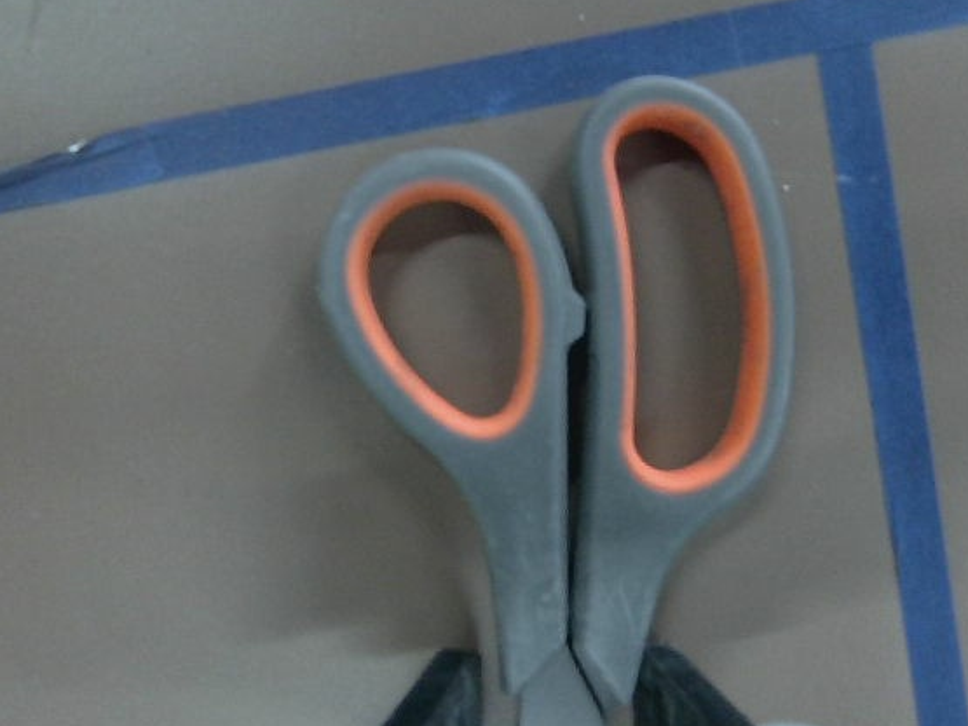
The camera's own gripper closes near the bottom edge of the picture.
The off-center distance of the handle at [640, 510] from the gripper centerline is 13 millimetres right.
